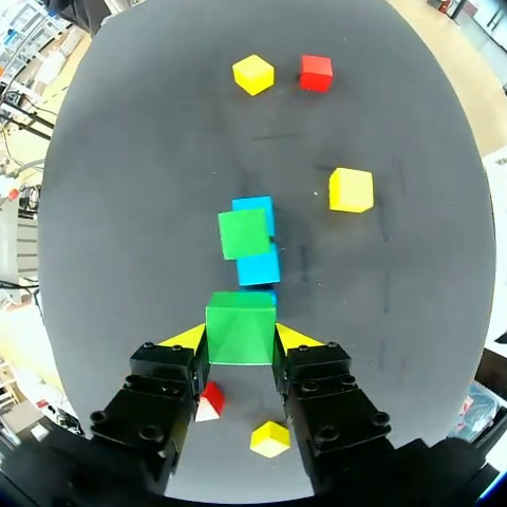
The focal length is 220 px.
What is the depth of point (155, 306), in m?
0.207
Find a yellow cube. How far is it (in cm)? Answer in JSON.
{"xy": [255, 74], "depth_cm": 17.1}
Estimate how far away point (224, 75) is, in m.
0.205
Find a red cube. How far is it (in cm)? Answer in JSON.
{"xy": [316, 68], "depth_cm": 16.5}
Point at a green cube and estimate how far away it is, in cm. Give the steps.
Pixel: (240, 317)
Edge pixels: (206, 328), (274, 328)
Size in the image = 274 − 206 = 68 px
Actual size ≈ 2.9 cm
Depth = focal length × actual size / size in the image = 220 × 2.9 / 68 = 9.4 cm
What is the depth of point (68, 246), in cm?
22.4
